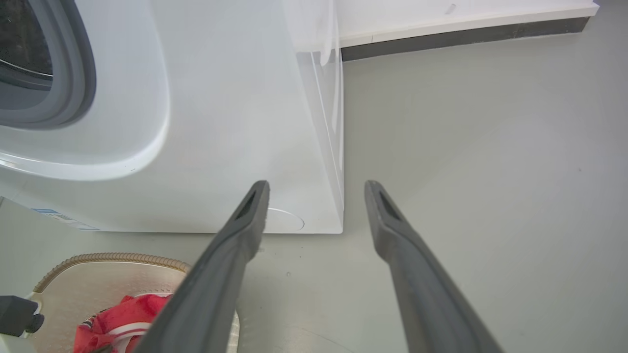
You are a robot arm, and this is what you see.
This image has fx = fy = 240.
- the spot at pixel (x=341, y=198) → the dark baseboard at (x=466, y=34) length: 25 inches
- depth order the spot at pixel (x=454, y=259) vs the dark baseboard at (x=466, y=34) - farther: the dark baseboard at (x=466, y=34)
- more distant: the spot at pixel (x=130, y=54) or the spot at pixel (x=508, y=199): the spot at pixel (x=508, y=199)
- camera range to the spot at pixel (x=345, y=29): 28 inches
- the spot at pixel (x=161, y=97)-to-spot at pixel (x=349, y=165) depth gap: 13 inches
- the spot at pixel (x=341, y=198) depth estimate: 15 inches
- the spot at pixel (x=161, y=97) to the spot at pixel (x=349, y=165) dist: 16 inches
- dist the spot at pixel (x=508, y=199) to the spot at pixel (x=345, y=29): 23 inches
